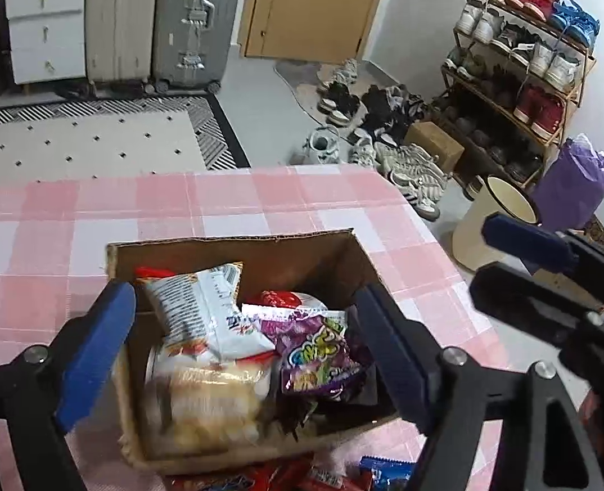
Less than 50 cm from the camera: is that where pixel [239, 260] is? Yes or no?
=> Yes
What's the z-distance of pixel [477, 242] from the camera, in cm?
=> About 109.1 cm
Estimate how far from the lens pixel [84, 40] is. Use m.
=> About 1.017 m
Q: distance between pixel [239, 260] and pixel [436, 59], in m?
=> About 2.063 m
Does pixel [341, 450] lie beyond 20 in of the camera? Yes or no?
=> No
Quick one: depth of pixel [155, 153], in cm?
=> About 109.4 cm
